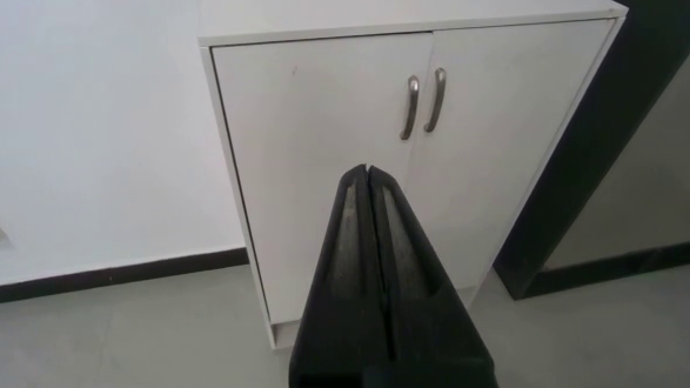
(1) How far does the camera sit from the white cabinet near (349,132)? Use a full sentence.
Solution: The distance between the camera and the white cabinet near (349,132) comes out to 19.2 inches.
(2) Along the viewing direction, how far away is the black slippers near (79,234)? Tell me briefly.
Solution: I can't spot any black slippers.
